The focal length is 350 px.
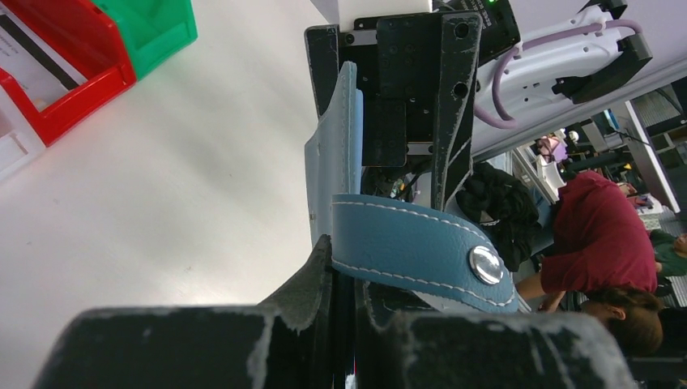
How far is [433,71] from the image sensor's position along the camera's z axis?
0.700 ft

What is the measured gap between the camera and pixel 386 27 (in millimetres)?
204

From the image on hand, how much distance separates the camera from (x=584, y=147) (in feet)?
4.33

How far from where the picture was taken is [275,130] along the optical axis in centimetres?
54.6

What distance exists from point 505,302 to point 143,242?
0.38 meters

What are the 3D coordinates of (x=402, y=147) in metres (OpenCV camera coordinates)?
(0.037, -0.033, 0.244)

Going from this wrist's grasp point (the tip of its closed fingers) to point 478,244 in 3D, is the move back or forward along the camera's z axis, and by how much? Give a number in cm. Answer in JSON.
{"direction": "back", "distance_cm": 6.5}

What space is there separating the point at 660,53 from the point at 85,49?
966 mm

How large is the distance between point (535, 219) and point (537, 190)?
591 mm

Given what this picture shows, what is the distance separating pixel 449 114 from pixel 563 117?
0.78 meters

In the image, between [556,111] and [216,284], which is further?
[556,111]

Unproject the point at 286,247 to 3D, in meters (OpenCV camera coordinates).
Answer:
(-0.087, 0.072, 0.488)

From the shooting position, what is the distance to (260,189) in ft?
1.61

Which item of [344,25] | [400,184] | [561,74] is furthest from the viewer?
[400,184]

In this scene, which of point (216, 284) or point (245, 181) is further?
point (245, 181)

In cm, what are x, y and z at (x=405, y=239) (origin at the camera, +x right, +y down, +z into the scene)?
(1.3, 1.0, 8.3)

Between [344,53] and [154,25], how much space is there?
36.8cm

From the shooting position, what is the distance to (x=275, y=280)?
0.46m

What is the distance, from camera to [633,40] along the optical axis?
0.36m

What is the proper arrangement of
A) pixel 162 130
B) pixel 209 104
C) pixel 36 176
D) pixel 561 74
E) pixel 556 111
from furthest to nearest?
pixel 556 111 → pixel 209 104 → pixel 162 130 → pixel 561 74 → pixel 36 176

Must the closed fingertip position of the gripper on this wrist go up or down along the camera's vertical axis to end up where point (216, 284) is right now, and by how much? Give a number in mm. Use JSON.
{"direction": "down", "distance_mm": 84}

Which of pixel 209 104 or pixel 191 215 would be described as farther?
pixel 209 104

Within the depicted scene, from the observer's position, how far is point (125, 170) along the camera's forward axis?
1.229 feet

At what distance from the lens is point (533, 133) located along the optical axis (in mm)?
871

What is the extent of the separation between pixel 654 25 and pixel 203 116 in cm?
83.5

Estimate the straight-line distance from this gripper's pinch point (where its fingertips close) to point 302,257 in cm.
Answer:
36.6

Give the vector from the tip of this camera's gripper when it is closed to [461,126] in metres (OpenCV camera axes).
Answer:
(0.073, -0.063, 0.073)
